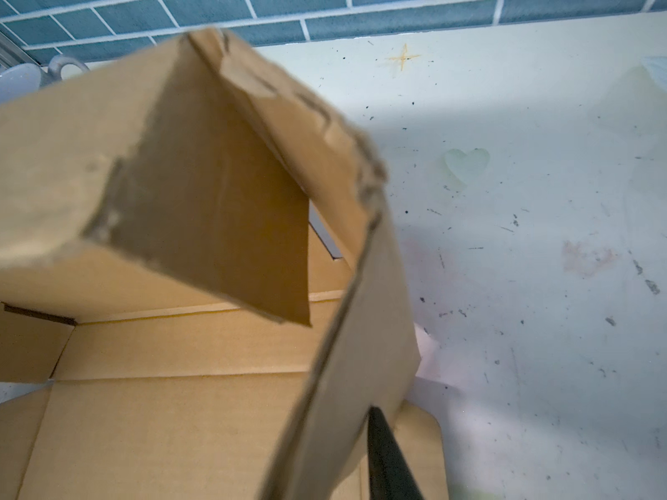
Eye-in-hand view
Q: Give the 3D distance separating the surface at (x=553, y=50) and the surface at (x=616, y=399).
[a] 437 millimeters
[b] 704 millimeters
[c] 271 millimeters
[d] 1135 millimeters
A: c
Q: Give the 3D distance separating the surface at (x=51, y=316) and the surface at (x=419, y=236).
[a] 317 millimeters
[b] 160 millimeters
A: a
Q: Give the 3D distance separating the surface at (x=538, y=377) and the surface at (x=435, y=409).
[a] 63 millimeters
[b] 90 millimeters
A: a
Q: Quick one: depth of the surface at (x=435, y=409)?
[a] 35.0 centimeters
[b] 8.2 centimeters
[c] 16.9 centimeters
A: c
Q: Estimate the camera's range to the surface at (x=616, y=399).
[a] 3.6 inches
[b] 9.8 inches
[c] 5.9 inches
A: c
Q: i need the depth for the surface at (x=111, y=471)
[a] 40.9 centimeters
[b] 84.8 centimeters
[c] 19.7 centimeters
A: c
